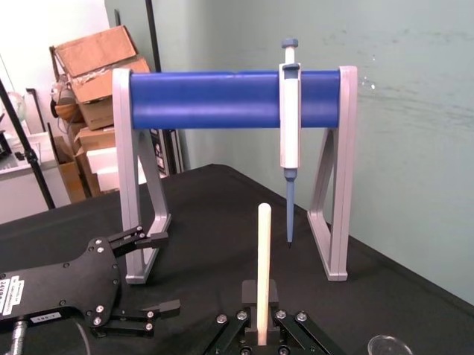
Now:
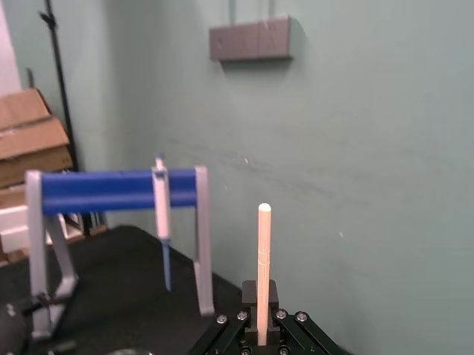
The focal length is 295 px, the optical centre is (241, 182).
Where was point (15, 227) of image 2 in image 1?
[109, 166]
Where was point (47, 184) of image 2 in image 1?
[137, 86]
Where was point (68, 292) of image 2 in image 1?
[161, 231]
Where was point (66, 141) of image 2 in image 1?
hidden
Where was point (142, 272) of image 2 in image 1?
[243, 218]
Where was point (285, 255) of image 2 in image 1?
[418, 214]
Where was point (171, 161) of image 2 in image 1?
hidden
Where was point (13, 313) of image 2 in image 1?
[102, 250]
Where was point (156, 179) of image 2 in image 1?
[284, 79]
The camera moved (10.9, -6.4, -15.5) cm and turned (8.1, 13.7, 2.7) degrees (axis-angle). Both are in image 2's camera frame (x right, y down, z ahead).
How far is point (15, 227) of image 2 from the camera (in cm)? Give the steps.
Same point in image 1: (109, 166)
Lens distortion: small
Without the rotation = (109, 166) rotated by (-8.1, -13.7, -2.7) degrees = (12, 218)
Shift in y = 218 − 227 = -9 px, too small to triangulate
Depth ≈ 148.9 cm
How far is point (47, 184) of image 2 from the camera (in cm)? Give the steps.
Same point in image 1: (137, 86)
Lens distortion: small
Without the rotation = (137, 86) rotated by (-8.1, -13.7, -2.7) degrees = (50, 129)
Shift in y = 129 − 184 = -55 px
Pixels from centre = 129 − 182 = -53 px
Depth = (focal length × move down − pixels from centre × move ahead) / shift = (295 × (-6.4) − (-53) × (-15.5)) / (-55) = (-1888 − 821.5) / (-55) = -2709.5 / (-55) = 49.3 cm
